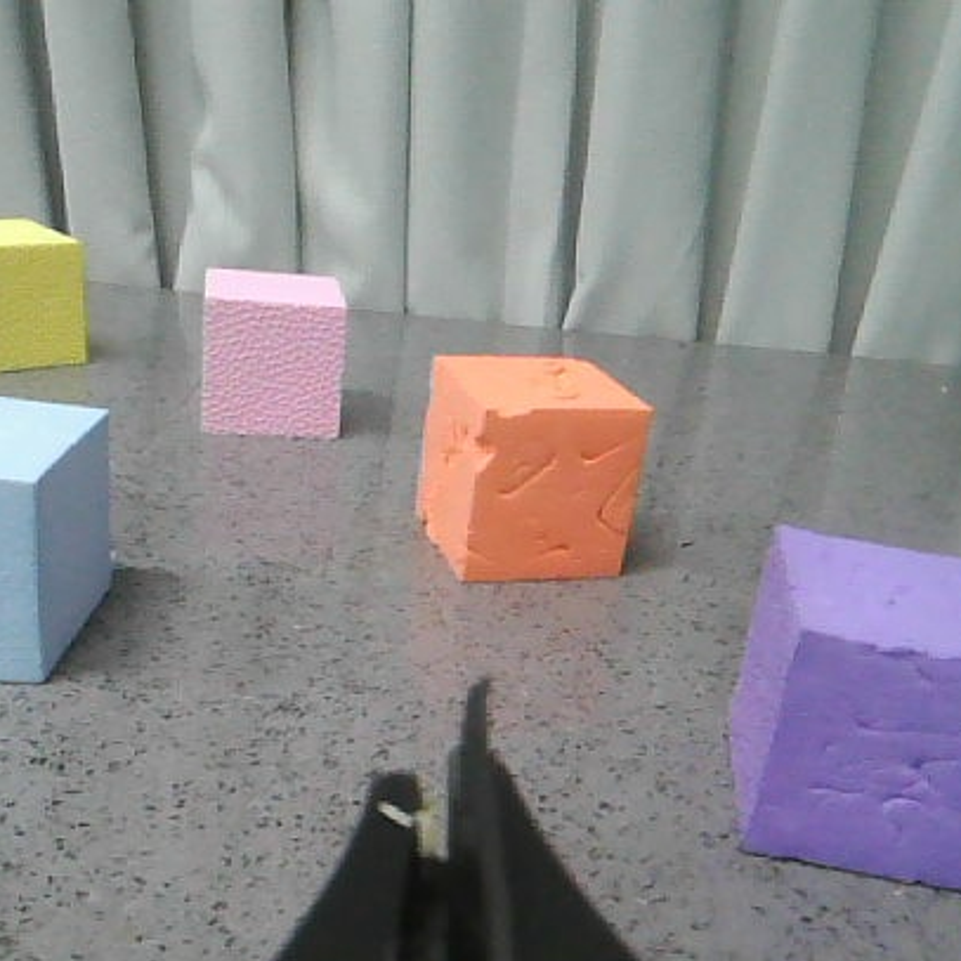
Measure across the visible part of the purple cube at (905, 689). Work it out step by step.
Physical size ~ 7.8 cm
Opposite edges: (870, 871), (931, 556)
Apparent size = sqrt((931 - 870)**2 + (871 - 556)**2) = 321 px
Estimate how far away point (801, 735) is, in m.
0.26
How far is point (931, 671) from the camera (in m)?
0.25
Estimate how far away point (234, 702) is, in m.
0.31
